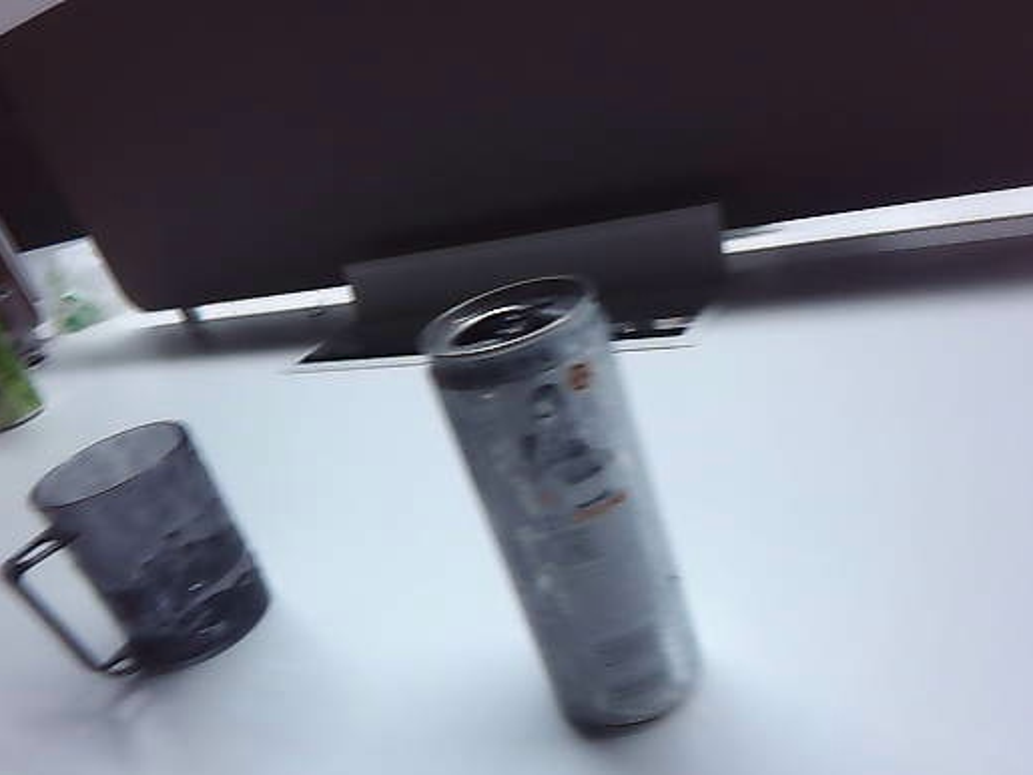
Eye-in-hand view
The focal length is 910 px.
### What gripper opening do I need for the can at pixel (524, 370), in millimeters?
50

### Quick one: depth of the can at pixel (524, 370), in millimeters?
251

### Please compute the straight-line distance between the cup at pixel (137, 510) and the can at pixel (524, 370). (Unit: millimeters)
228

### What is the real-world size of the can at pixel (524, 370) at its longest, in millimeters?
152

